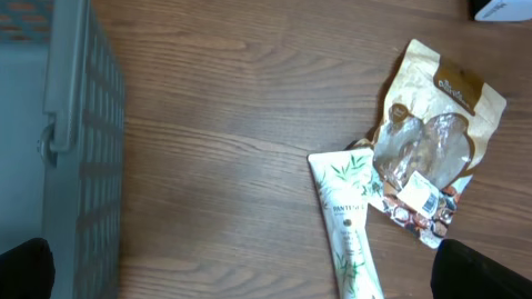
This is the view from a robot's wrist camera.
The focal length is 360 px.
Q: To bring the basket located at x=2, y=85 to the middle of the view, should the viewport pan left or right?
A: left
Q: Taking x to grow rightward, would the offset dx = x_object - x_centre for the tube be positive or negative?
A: positive
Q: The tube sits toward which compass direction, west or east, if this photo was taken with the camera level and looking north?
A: east
